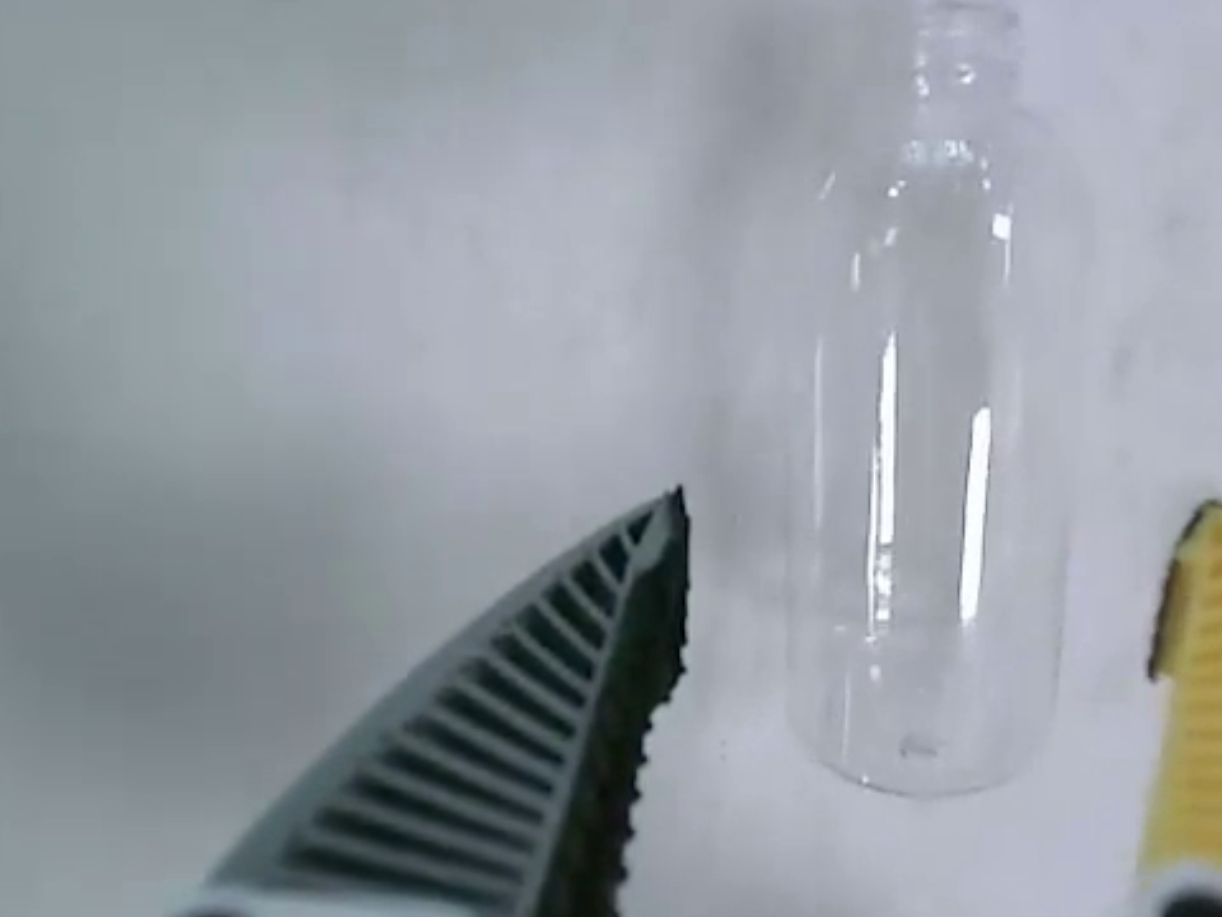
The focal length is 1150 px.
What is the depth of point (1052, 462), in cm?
18.7
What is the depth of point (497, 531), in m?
0.195
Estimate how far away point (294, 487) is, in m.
0.193
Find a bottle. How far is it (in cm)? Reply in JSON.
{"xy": [945, 238], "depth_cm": 17.6}
